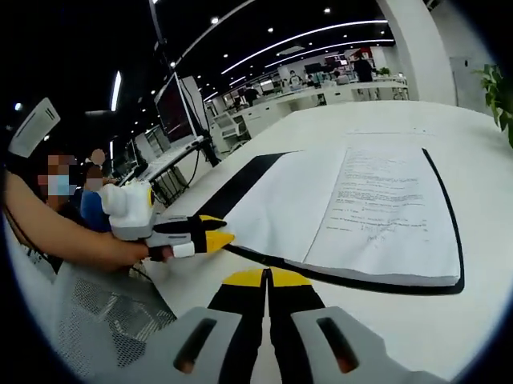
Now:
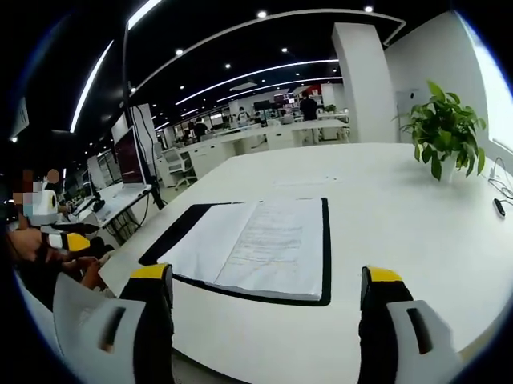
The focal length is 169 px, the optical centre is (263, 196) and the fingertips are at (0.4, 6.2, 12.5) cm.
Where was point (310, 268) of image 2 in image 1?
[445, 236]
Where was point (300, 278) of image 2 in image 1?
[437, 252]
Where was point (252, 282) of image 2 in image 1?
[372, 261]
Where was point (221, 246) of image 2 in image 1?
[308, 202]
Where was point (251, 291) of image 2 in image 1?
[372, 276]
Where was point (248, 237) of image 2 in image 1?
[347, 188]
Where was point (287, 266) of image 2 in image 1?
[415, 233]
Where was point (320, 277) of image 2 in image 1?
[456, 249]
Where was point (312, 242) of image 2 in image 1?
[435, 198]
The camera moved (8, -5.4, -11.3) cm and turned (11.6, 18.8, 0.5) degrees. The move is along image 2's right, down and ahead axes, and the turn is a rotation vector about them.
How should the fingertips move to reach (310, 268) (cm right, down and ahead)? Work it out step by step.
Match in image 1: (445, 236)
Lens distortion: too large to triangulate
Depth by eye ≈ 25.8 cm
Right of the camera ≈ 7.9 cm
Down from the camera ≈ 12.2 cm
From the fingertips = (right, down, depth) - fingertips = (7.9, 12.2, 25.8) - (0.4, 6.2, 12.5) = (7.5, 6.0, 13.3) cm
Would the fingertips close on that exact spot? no
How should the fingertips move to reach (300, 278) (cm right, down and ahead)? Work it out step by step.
Match in image 1: (437, 252)
Lens distortion: too large to triangulate
Depth by eye ≈ 24.4 cm
Right of the camera ≈ 6.0 cm
Down from the camera ≈ 13.3 cm
From the fingertips = (right, down, depth) - fingertips = (6.0, 13.3, 24.4) - (0.4, 6.2, 12.5) = (5.6, 7.1, 11.9) cm
Would the fingertips close on that exact spot? no
